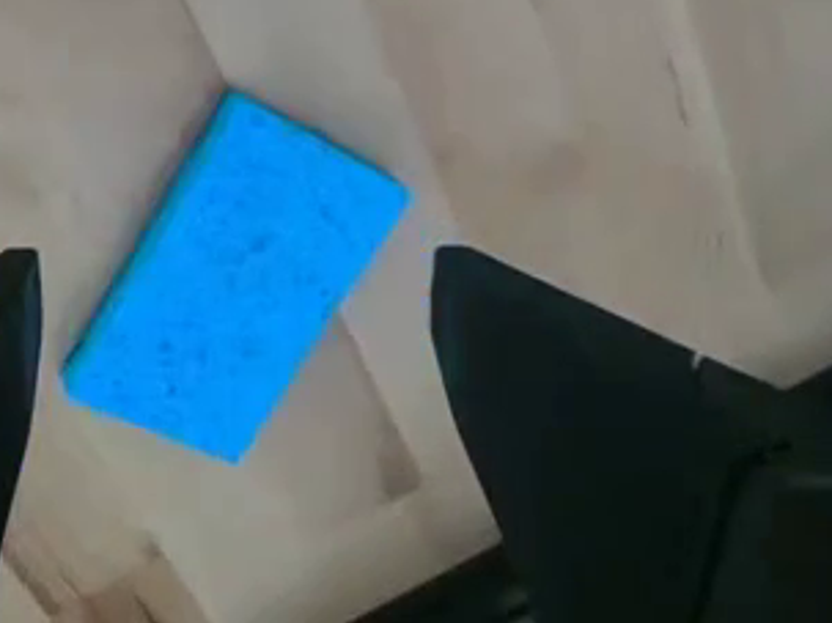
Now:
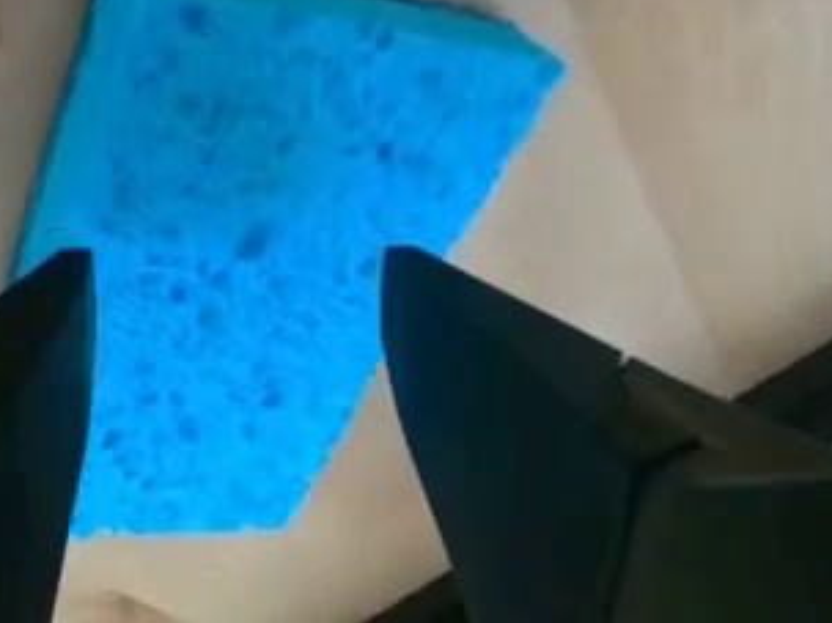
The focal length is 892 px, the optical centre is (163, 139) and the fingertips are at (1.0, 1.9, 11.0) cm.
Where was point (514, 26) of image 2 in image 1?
[400, 183]
